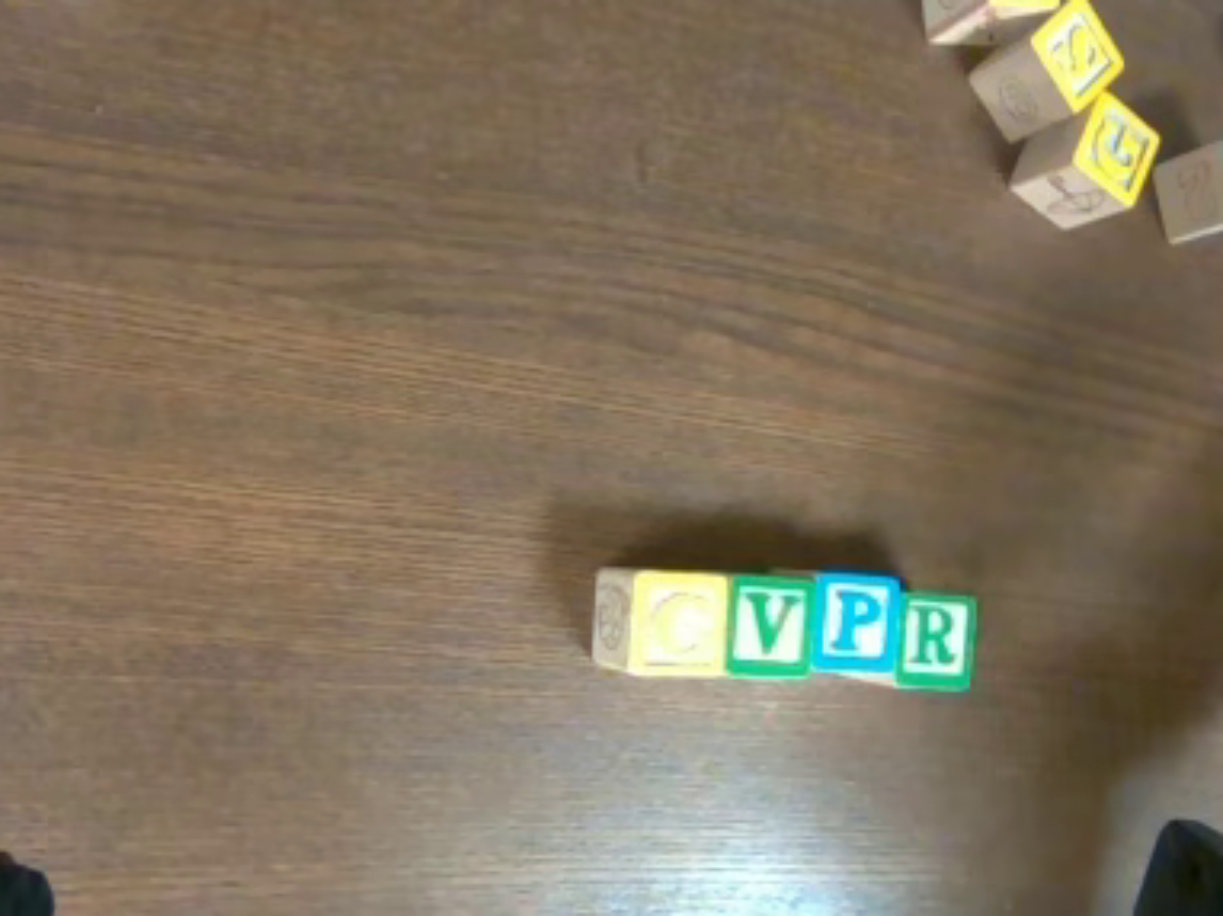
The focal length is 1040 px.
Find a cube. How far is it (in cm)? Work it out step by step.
Pixel: (1083, 168)
Opposite edges: (1051, 129), (1128, 206)
Apparent size = sqrt((1128 - 1051)**2 + (206 - 129)**2) = 109 px
True size ~ 3.8 cm
Distance from the camera = focal length * true size / apparent size = 1040 * 3.8 / 109 = 36.3 cm
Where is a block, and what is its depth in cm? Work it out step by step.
Pixel: (1048, 72)
Opposite edges: (1025, 39), (1077, 112)
Apparent size = sqrt((1077 - 1025)**2 + (112 - 39)**2) = 90 px
True size ~ 3.1 cm
Distance from the camera = focal length * true size / apparent size = 1040 * 3.1 / 90 = 35.8 cm
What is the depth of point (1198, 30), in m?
0.411
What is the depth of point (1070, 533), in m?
0.390
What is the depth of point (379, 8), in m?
0.301
